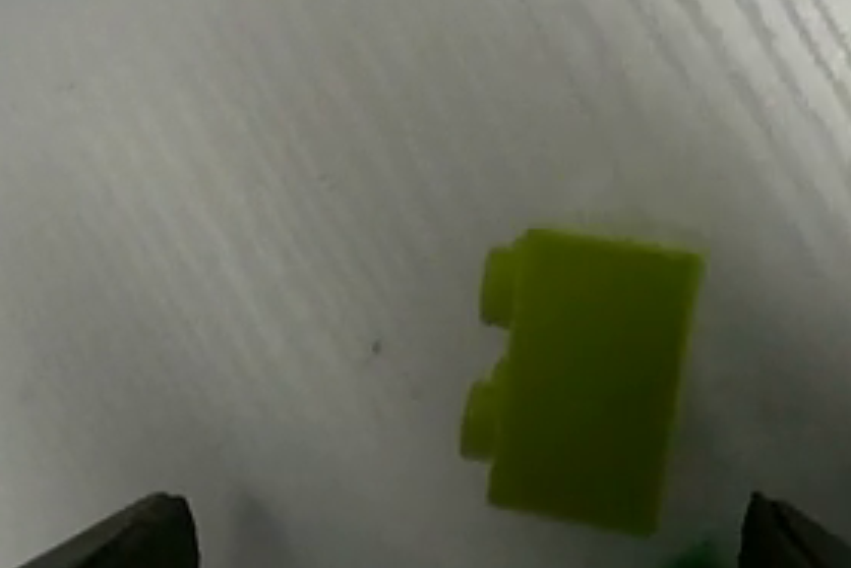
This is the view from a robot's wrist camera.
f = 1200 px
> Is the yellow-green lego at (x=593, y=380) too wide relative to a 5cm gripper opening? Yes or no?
no
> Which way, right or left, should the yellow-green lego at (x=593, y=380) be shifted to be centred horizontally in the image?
left
